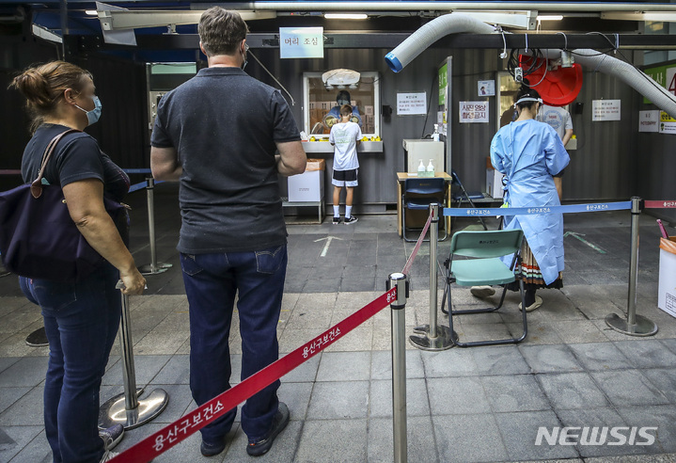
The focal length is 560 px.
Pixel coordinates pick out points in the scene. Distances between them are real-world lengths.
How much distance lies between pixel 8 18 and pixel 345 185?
503 centimetres

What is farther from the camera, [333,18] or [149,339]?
[333,18]

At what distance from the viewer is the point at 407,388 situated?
345 cm

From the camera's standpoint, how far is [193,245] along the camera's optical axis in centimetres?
252

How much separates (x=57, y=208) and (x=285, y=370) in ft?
3.73

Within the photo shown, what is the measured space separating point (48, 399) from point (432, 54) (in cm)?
843

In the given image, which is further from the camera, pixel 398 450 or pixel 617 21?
pixel 617 21

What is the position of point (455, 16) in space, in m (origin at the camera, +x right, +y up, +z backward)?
(1.02, 1.86, -4.86)

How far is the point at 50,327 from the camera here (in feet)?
8.05

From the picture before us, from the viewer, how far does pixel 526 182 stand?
182 inches

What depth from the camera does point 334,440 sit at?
9.53ft

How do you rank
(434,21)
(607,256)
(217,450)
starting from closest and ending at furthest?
(217,450) → (434,21) → (607,256)

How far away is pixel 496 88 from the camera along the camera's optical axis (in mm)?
9391

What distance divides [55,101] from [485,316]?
11.7ft

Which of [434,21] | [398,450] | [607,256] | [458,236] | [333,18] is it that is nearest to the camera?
[398,450]

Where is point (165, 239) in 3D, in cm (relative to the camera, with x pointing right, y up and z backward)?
(-256, -12, -831)

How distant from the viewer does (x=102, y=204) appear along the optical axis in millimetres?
2266

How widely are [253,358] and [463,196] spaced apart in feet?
22.9

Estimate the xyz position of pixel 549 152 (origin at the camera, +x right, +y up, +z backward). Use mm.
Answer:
(1698, 630, -4508)

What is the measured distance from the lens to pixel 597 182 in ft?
31.8

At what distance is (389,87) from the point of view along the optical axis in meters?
9.53

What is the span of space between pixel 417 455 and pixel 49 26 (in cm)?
848

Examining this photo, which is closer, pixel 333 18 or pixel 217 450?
pixel 217 450
